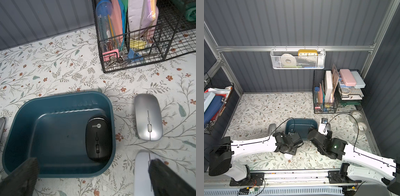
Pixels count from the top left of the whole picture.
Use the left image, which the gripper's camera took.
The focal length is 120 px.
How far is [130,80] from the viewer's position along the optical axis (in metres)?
0.356

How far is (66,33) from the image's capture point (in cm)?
53.6

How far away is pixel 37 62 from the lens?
475 millimetres

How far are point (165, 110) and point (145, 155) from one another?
0.117m

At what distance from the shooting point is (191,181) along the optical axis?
227mm

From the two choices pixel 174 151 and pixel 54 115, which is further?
pixel 54 115

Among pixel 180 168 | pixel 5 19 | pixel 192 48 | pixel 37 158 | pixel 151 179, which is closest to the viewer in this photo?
pixel 151 179

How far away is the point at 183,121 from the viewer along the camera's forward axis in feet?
0.911

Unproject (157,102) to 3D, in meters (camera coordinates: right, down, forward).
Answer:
(0.142, 0.010, 0.289)

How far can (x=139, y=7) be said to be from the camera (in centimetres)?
31.1

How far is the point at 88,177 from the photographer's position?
207mm

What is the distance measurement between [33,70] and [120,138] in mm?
399

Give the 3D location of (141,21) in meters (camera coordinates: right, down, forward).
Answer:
(0.122, -0.199, 0.334)

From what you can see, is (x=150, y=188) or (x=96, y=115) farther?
(x=96, y=115)

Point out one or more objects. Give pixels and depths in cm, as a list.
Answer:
- silver mouse (148, 118): 27.2 cm
- box (56, 138): 31.1 cm

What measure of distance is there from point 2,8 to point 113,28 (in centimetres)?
46.1

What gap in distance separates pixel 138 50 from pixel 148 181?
0.337 meters

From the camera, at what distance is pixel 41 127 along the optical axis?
335mm
